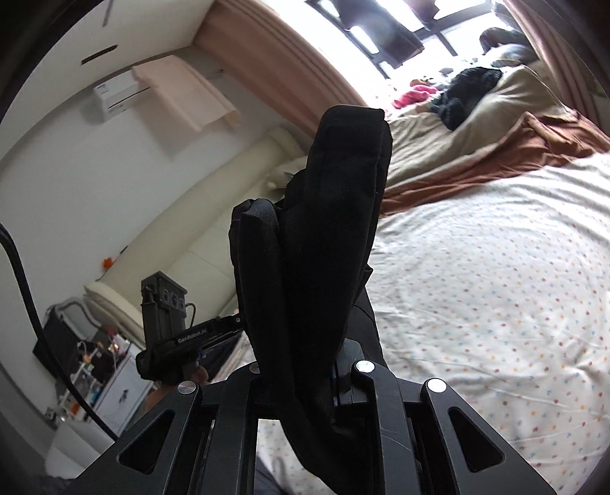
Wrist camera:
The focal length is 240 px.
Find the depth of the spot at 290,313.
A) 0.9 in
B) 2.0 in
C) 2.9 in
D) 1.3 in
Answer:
C)
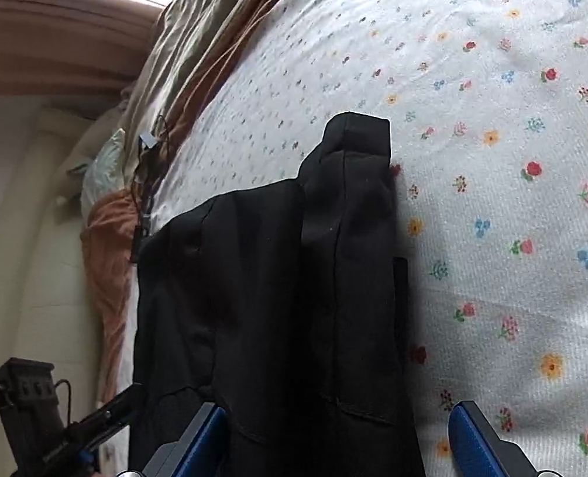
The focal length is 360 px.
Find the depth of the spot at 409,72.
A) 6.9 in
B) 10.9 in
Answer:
A)
